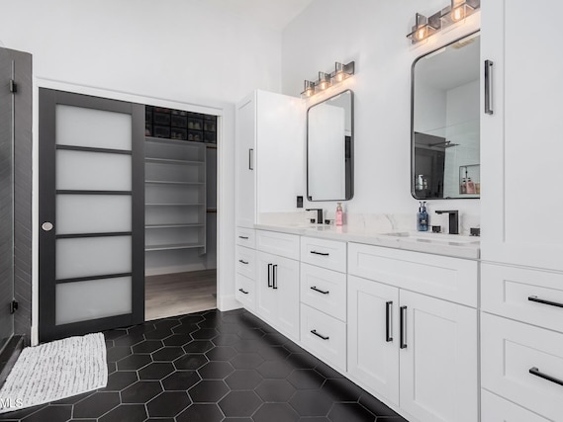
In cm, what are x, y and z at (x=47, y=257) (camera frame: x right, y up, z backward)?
(-190, -38, -252)

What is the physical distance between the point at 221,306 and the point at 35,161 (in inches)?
82.8

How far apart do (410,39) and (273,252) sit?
1.87 m

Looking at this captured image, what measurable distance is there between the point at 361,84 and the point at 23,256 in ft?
9.95

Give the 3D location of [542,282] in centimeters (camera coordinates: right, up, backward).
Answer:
(89, -24, -113)

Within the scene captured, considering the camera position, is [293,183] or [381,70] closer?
[381,70]

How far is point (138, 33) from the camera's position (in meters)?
2.87

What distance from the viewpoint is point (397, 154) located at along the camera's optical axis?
2.35m

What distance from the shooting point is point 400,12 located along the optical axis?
7.64 feet

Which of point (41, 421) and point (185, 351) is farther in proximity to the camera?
point (185, 351)

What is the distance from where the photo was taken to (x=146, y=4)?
115 inches

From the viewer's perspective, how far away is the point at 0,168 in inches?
89.4

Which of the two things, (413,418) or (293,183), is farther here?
(293,183)

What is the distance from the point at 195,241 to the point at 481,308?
442 cm

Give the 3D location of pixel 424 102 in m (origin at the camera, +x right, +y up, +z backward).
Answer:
(0.96, 0.73, -2.18)

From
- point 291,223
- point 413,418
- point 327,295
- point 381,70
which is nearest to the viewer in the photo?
point 413,418

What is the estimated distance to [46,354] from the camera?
228 cm

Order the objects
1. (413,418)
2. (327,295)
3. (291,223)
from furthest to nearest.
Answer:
(291,223)
(327,295)
(413,418)

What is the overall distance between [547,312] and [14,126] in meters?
3.35

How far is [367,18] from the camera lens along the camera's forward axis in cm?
260

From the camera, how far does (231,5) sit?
3.27 metres

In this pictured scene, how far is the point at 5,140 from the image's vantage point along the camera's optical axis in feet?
7.54

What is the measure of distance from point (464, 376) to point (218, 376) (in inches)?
56.0
